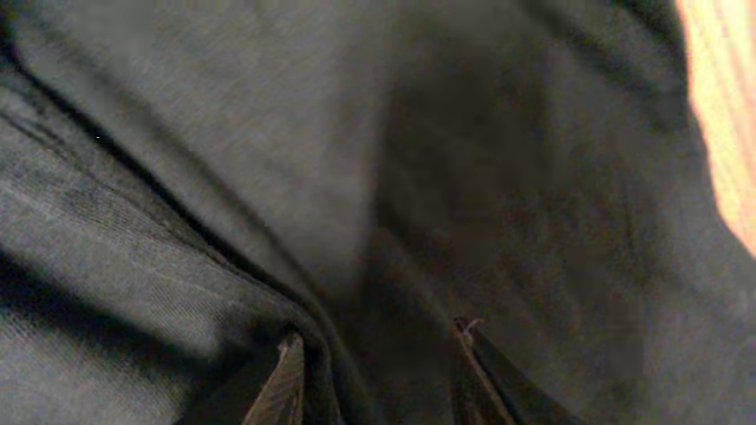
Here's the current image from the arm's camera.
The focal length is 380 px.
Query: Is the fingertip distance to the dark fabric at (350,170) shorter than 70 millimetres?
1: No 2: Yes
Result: 2
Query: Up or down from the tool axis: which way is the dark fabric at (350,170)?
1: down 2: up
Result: 2
